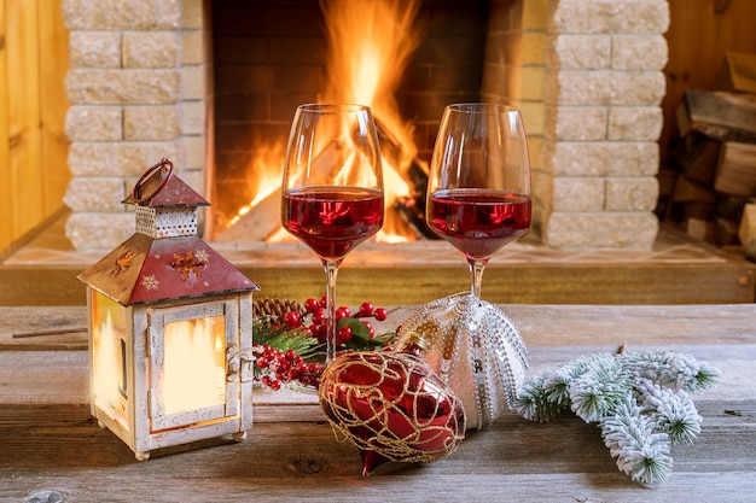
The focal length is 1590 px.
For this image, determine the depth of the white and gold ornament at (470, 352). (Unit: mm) about 1249 mm
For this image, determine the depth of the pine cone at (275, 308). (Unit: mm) about 1459 mm
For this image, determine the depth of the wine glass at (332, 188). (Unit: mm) about 1294 mm
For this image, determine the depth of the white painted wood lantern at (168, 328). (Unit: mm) about 1189 mm
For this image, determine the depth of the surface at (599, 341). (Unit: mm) about 1488 mm
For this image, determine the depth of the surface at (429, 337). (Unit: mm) about 1262 mm
